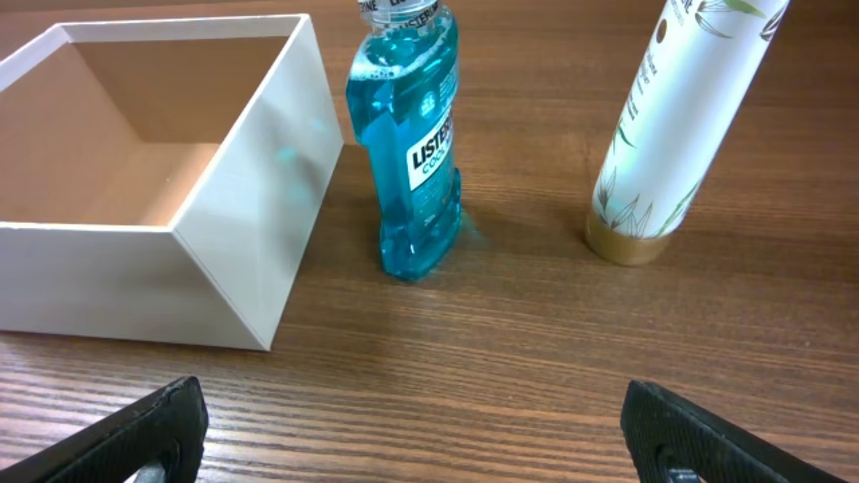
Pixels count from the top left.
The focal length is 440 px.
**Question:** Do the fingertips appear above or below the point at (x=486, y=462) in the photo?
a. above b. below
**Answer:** a

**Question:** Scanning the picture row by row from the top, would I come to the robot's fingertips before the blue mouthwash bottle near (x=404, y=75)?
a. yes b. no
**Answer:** b

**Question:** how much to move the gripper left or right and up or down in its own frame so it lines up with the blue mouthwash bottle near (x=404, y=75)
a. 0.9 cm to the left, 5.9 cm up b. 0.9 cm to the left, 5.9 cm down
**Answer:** a

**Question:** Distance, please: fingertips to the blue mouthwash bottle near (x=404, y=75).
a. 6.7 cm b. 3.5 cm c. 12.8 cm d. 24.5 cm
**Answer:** c

